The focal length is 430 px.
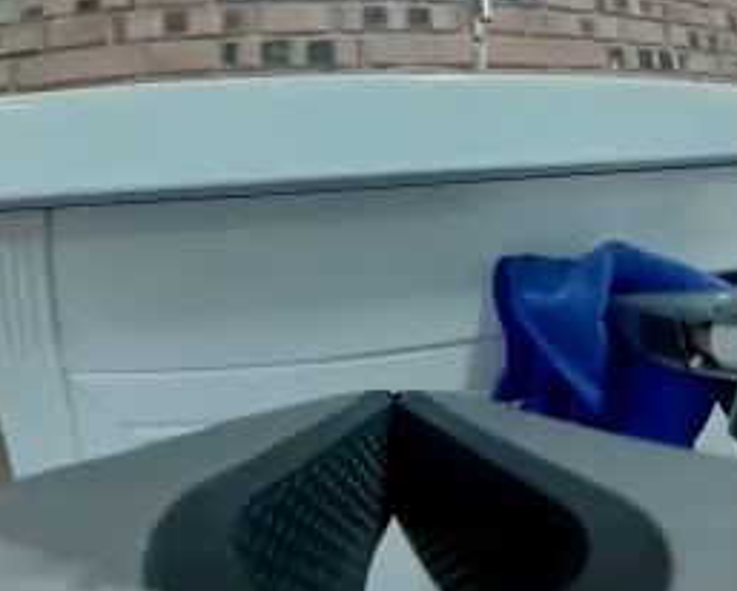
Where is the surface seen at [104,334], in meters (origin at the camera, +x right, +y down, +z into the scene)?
(-0.141, 0.027, 0.221)

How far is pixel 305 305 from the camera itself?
23.4cm

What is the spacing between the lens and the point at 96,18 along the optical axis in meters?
0.556

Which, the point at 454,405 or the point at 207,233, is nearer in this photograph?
the point at 454,405

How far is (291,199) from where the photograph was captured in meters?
0.221

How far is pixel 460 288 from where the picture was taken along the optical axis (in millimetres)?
246

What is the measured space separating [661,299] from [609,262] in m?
0.035

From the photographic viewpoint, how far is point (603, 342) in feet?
0.713

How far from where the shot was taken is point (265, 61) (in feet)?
2.027

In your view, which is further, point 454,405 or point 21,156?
point 21,156

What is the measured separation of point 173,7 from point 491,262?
681mm

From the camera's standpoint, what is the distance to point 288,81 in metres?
0.167

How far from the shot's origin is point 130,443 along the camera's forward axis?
23.5 centimetres

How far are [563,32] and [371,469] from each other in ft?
2.851

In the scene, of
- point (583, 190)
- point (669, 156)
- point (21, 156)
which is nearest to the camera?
point (21, 156)

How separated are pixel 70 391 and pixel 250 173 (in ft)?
0.550

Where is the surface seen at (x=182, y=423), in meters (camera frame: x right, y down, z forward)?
(-0.101, 0.074, 0.237)

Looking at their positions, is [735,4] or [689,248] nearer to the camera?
[689,248]

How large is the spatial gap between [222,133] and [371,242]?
9.9 cm

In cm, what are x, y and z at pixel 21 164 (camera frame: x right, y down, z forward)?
(-15.2, -4.8, 15.5)

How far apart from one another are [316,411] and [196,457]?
0.102ft

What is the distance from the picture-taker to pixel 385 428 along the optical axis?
0.110 m

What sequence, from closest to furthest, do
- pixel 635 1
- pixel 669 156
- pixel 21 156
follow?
1. pixel 21 156
2. pixel 669 156
3. pixel 635 1
